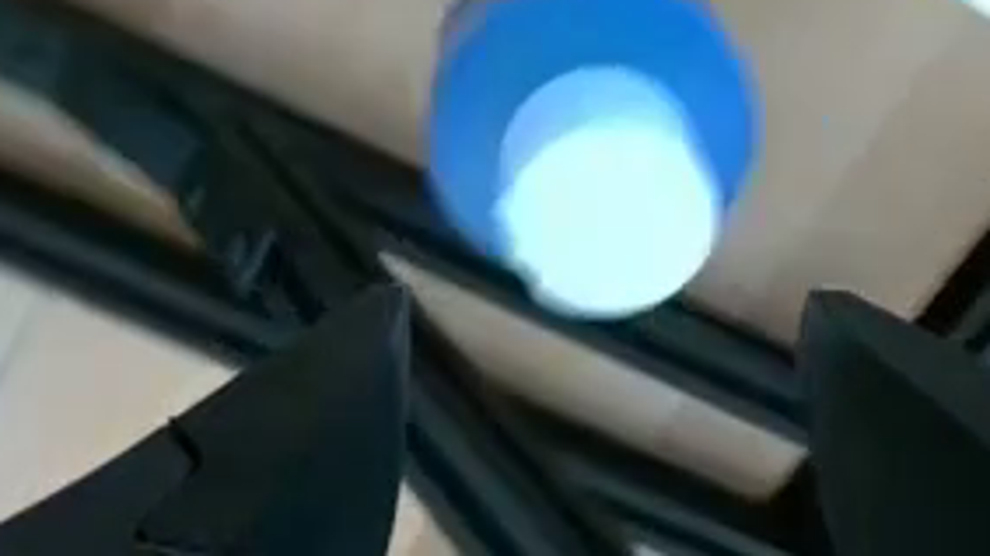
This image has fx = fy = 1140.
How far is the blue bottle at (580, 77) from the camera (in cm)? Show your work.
Real size ~ 4.7 cm
Edges: (442, 55), (752, 105)
Size in pixels = sqrt((752 - 442)**2 + (105 - 55)**2) = 314 px
Distance = focal length * real size / size in pixels = 1140 * 4.7 / 314 = 17.1 cm
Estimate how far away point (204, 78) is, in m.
0.30
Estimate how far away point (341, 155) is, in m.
0.31
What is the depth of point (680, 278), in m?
0.15
